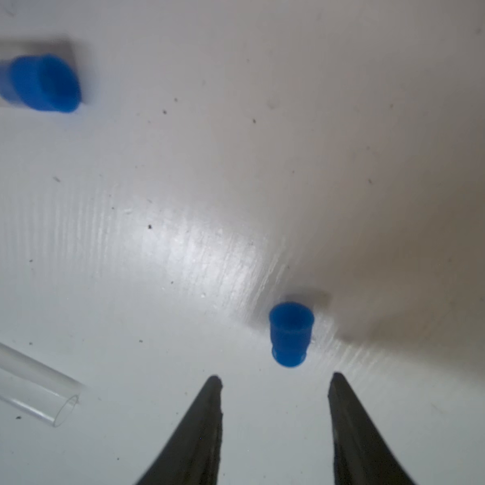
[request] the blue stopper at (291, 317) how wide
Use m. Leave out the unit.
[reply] 0.016
